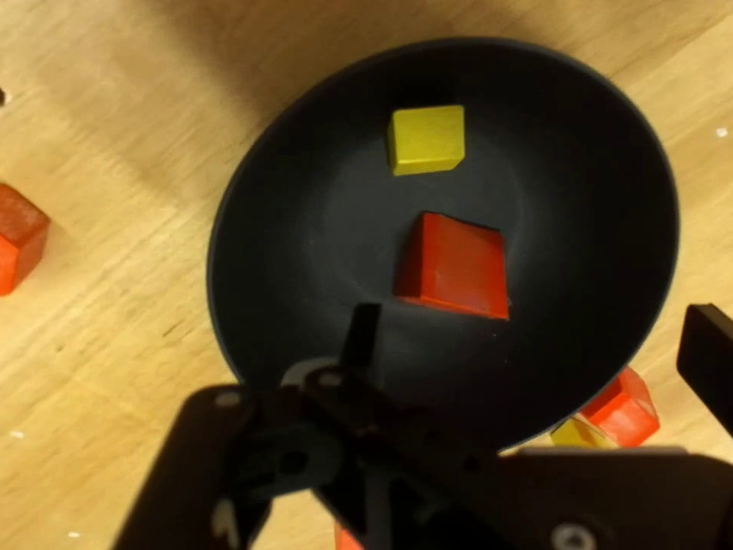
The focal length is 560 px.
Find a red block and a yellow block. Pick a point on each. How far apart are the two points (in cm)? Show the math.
Red block: at (463, 264), depth ≈ 24.1 cm
Yellow block: at (427, 140), depth ≈ 21.7 cm
Gap across the image ≈ 5.0 cm
Depth gap = 24.1 − 21.7 = 2.4 cm
Straight-line distance = √(gap across the image² + depth gap²) = √(5.0² + 2.4²) = 5.5 cm
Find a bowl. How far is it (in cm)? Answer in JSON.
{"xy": [595, 168], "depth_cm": 21.9}
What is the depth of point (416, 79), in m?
0.193
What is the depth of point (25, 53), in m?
0.196
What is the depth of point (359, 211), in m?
0.246
